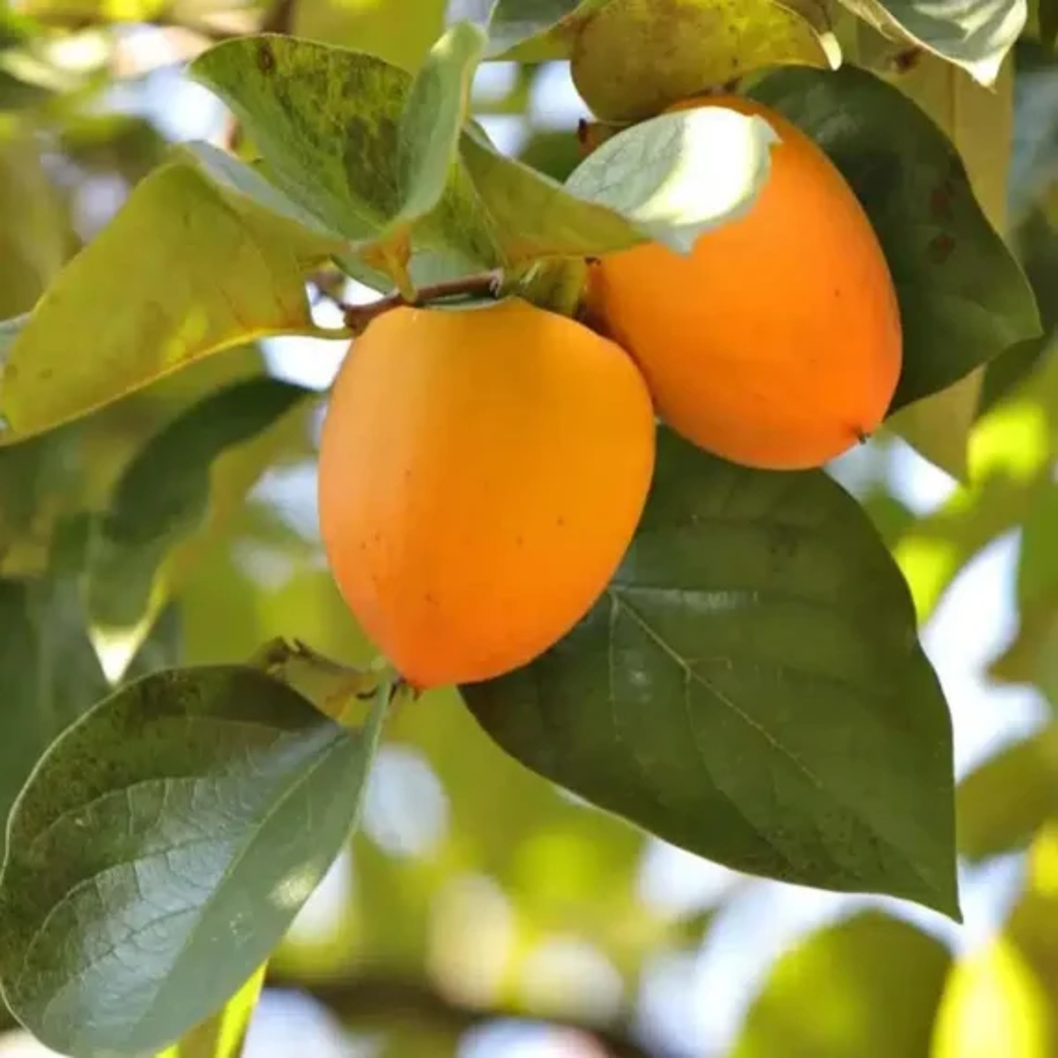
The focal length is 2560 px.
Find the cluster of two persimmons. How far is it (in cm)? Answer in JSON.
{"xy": [576, 414], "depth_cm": 47.2}
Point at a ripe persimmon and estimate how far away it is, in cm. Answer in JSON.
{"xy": [479, 481], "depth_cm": 46.9}
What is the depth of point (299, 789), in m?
0.569
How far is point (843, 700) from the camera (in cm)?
61.4
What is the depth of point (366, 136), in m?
0.474
